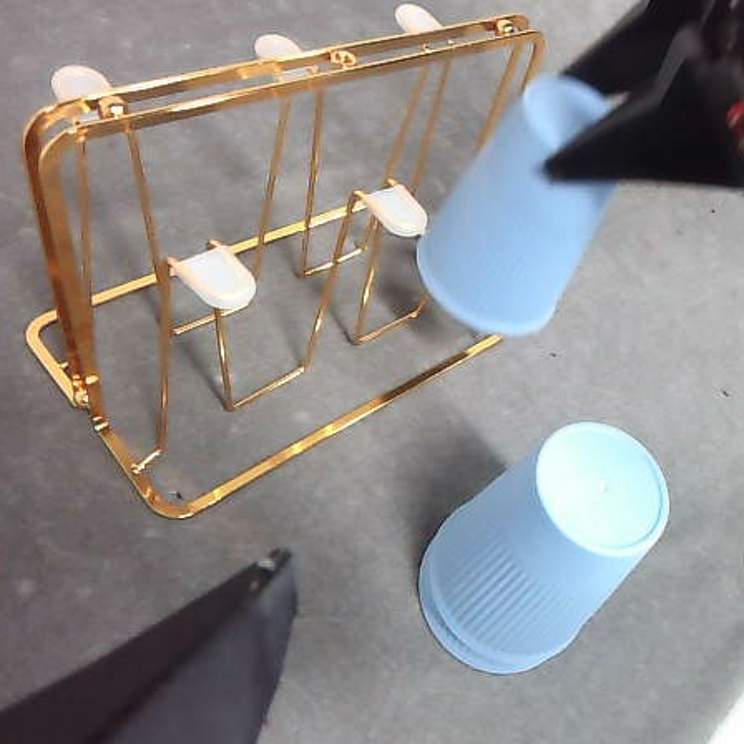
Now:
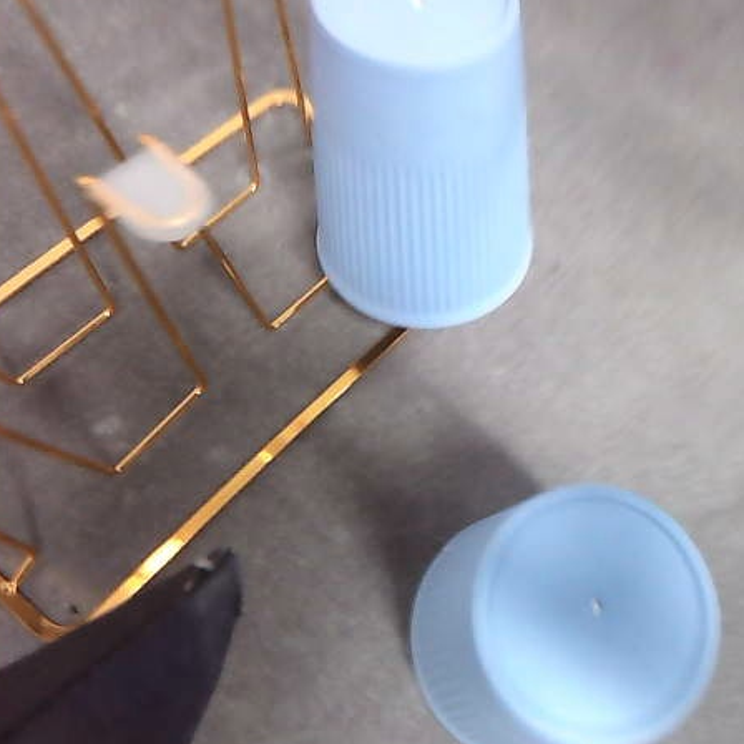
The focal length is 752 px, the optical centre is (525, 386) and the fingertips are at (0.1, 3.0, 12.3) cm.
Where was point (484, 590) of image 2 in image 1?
[541, 465]
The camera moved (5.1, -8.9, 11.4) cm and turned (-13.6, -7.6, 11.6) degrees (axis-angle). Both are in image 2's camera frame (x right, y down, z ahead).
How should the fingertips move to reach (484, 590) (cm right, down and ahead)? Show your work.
Same point in image 1: (541, 465)
Lens distortion: small
Without the rotation = (541, 465) rotated by (13.6, 7.6, -11.6) degrees = (639, 271)
Shift in y = 271 − 590 = -319 px
Pixels from centre = 271 − 386 = -115 px
Depth = (focal length × move down − pixels from centre × move ahead) ÷ shift = (752 × (-8.9) − (-115) × 11.4) ÷ (-319) = (-6692.8 − (-1311)) ÷ (-319) = -5381.8 ÷ (-319) = 16.9 cm
Right of the camera = (x − centre x) × depth ÷ focal length = (484 − 525) × 16.9 ÷ 752 = -0.9 cm
Down from the camera = (y − centre y) × depth ÷ focal length = (590 − 386) × 16.9 ÷ 752 = 4.6 cm
From the fingertips = (right, down, depth) − fingertips = (-0.9, 4.6, 16.9) − (0.1, 3.0, 12.3) = (-1.0, 1.6, 4.6) cm
Between the fingers? no
